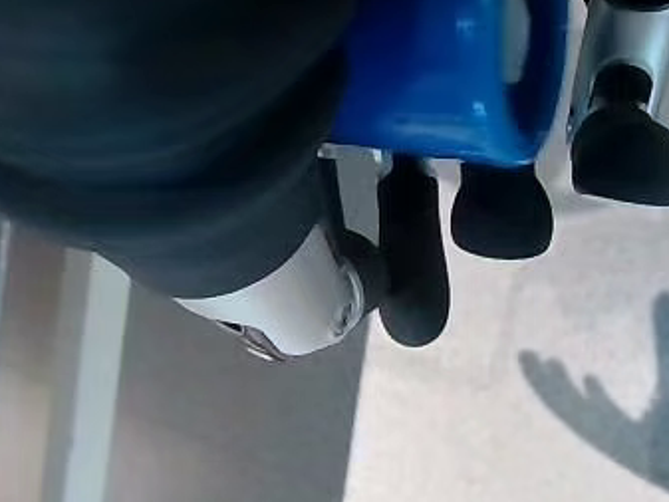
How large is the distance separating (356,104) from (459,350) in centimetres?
45.5

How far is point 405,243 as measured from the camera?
0.14 metres

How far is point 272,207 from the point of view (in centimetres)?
7.3

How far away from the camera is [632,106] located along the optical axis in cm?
13.0

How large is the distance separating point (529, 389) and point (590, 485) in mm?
85

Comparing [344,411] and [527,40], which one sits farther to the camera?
[344,411]

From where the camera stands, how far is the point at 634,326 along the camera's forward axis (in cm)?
44.5

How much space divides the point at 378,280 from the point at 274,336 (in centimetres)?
3.1

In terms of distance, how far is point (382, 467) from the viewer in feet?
1.83

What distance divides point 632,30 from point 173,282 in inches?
4.32

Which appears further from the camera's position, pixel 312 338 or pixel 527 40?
pixel 312 338

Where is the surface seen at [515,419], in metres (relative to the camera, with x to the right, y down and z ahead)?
(0.147, 0.138, 0.494)

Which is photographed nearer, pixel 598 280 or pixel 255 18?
pixel 255 18

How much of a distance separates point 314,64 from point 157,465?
0.72 m

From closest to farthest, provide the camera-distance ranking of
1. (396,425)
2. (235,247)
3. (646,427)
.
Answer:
1. (235,247)
2. (646,427)
3. (396,425)

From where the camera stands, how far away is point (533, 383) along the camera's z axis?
1.593 ft

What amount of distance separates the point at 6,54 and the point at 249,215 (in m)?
0.03

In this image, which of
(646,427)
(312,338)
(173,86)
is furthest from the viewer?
(646,427)

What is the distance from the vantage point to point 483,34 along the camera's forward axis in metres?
0.08

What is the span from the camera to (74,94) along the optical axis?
4.9cm

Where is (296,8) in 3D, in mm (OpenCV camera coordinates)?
(-3, -22, 59)

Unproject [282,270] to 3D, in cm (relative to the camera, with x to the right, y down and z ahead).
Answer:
(-0.7, 0.3, 8.7)

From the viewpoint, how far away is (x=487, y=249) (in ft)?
0.45
